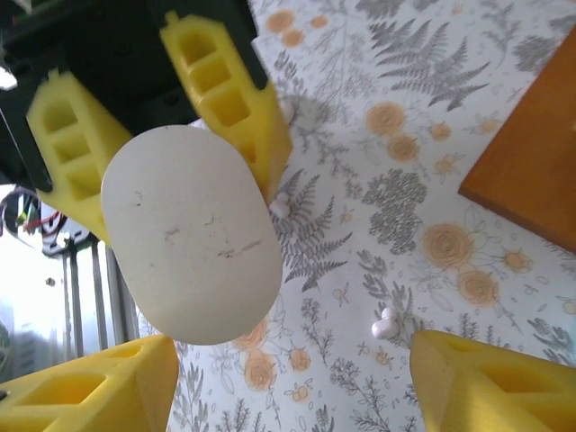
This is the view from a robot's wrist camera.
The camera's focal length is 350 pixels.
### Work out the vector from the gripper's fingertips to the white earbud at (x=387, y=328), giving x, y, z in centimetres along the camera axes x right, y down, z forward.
(7.7, 5.5, 18.9)

